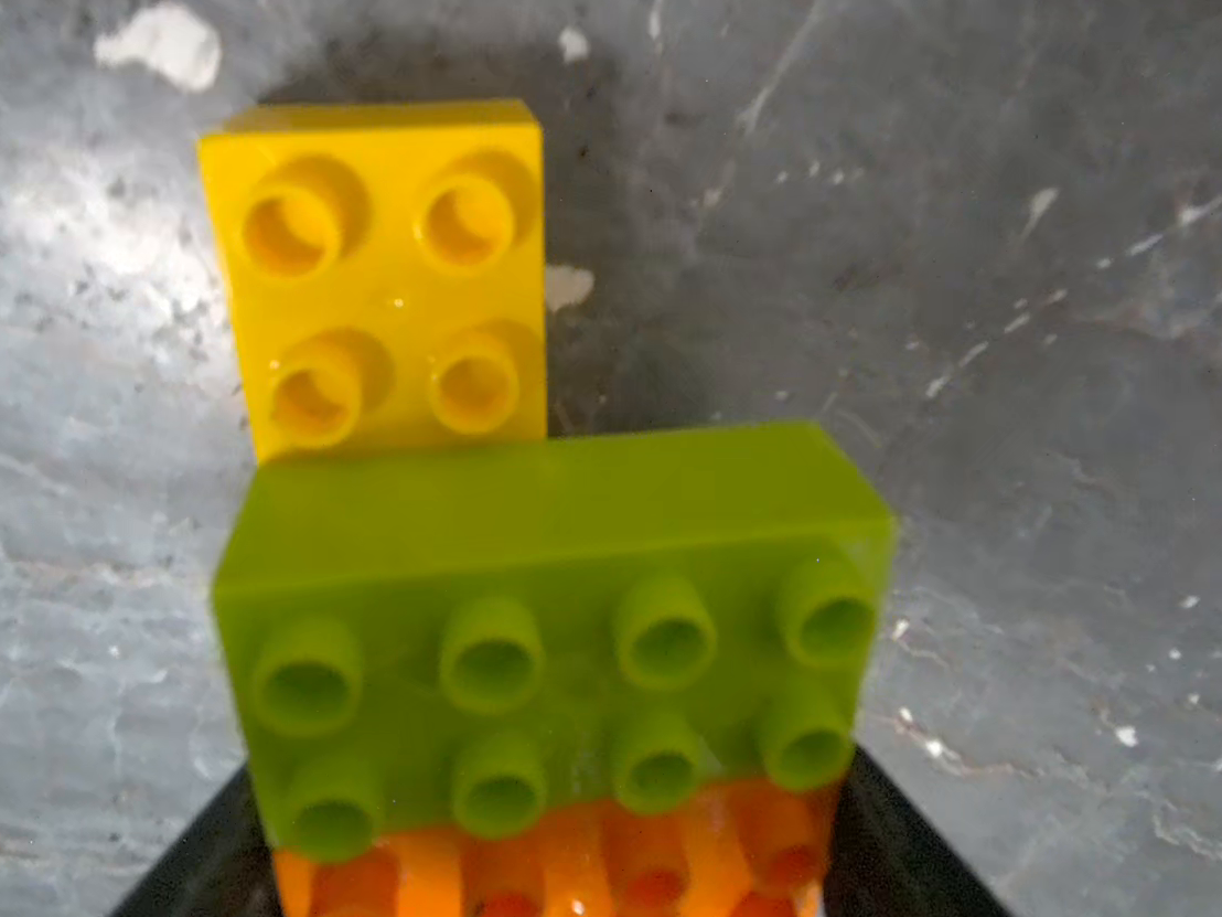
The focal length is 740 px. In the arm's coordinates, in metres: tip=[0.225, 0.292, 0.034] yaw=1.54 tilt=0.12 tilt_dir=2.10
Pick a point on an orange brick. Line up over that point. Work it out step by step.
Orange brick: at (559, 915)
Going straight down, the gripper lands at: (579, 776)
Offset right in the image ~ -0.004 m
Offset up in the image ~ -0.009 m
Image right, in the arm's axes = (cos(yaw), sin(yaw)) = (cos(1.54), sin(1.54)) = (0.031, 1.000)
Image up, in the arm's axes = (-sin(yaw), cos(yaw)) = (-1.000, 0.031)
Move = offset right * image right + offset up * image up = -0.004 * (0.031, 1.000) + (-0.009) * (-1.000, 0.031) = (0.009, -0.004) m
Goal = tip + move = (0.225, 0.292) + (0.009, -0.004) = (0.234, 0.288) m
Distance to move = sqrt(0.009**2 + (-0.004)**2) = 0.010 m
Lined up before the move (within 0.02 m)? 0.010 < 0.02, so yes
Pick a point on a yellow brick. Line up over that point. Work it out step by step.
Yellow brick: at (386, 274)
Going straight down, the gripper lands at: (579, 776)
Offset right in the image ~ -0.019 m
Offset up in the image ~ 0.061 m
Image right, in the arm's axes = (cos(yaw), sin(yaw)) = (cos(1.54), sin(1.54)) = (0.031, 1.000)
Image up, in the arm's axes = (-sin(yaw), cos(yaw)) = (-1.000, 0.031)
Move = offset right * image right + offset up * image up = -0.019 * (0.031, 1.000) + 0.061 * (-1.000, 0.031) = (-0.062, -0.017) m
Goal = tip + move = (0.225, 0.292) + (-0.062, -0.017) = (0.163, 0.275) m
Distance to move = sqrt((-0.062)**2 + (-0.017)**2) = 0.064 m
Lined up before the move (within 0.02 m)? 0.064 >= 0.02, so no
